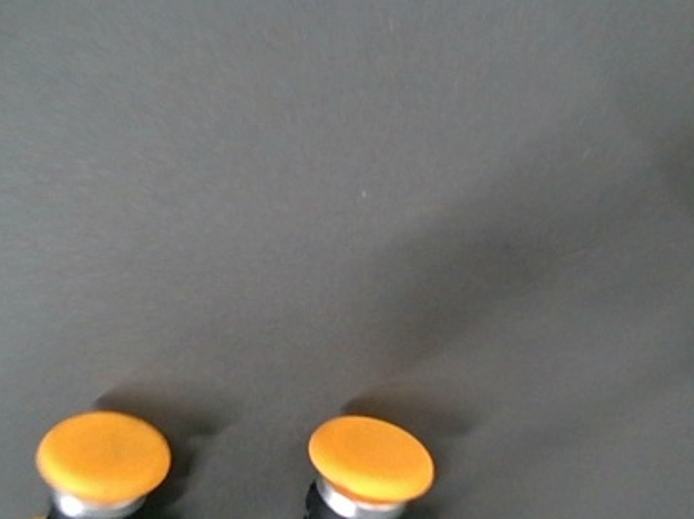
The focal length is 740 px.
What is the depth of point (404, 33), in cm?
20.0
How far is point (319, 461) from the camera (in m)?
0.218
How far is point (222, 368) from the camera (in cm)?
23.7
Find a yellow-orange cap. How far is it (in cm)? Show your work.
Position in the image: (101, 455)
Endpoints: (36, 458), (169, 458)
Apparent size = 169 - 36 = 133 px
Actual size ~ 3.9 cm
Depth = focal length * actual size / apparent size = 740 * 3.9 / 133 = 21.7 cm
